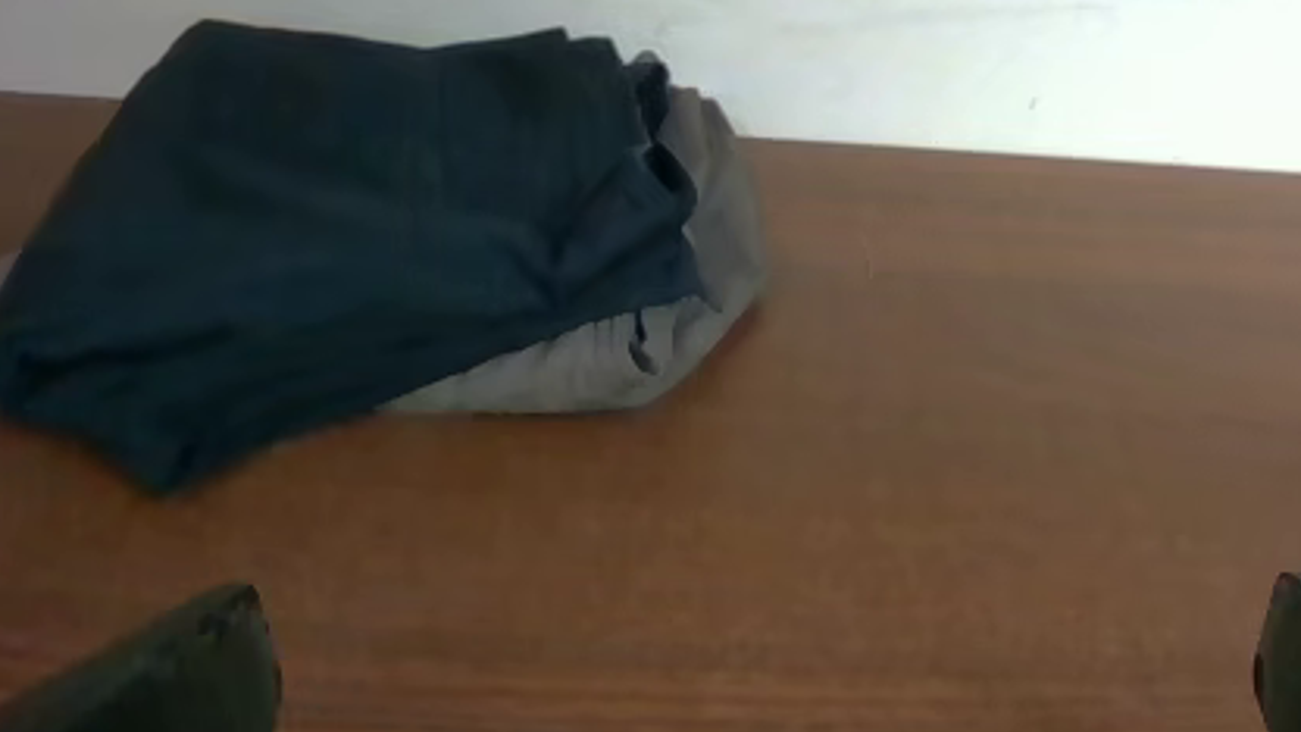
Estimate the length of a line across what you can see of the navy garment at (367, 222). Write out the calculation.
True size ≈ 32.4 cm
Endpoints: (1, 289), (733, 157)
Size in the image = √((733 − 1)² + (289 − 157)²) = 744 px
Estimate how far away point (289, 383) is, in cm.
35.6
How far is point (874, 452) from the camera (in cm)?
38.1
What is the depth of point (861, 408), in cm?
40.3
